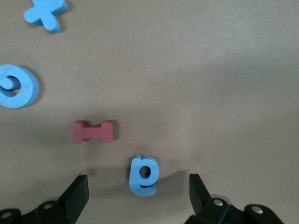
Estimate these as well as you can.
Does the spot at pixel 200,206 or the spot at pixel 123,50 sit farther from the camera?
The spot at pixel 123,50.
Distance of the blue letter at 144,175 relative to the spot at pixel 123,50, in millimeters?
Around 105 mm, point to point.
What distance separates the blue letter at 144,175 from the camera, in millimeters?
The camera is 156 mm from the blue letter at 144,175.
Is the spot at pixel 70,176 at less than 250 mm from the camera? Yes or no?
yes
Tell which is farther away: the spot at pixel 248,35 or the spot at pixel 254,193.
It would be the spot at pixel 254,193.
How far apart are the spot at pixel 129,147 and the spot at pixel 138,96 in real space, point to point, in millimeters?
I'd say 44 mm.
